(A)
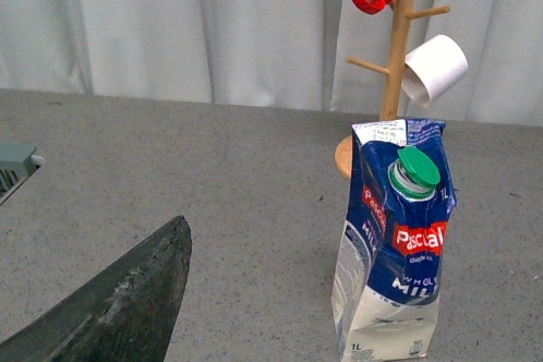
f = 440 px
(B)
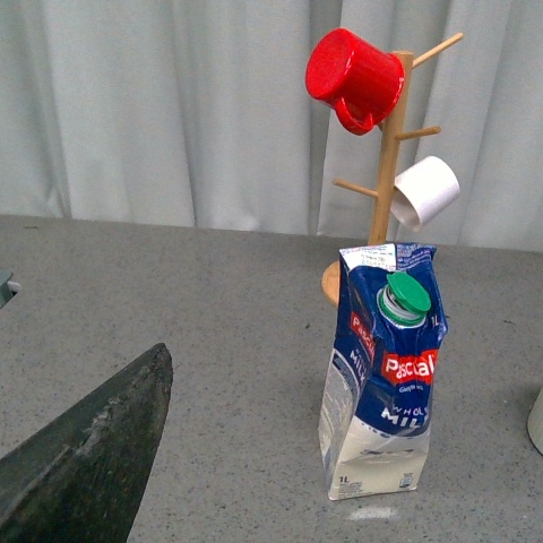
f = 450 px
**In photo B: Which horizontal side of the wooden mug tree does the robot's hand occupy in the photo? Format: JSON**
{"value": "left"}

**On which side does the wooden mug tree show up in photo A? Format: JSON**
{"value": "right"}

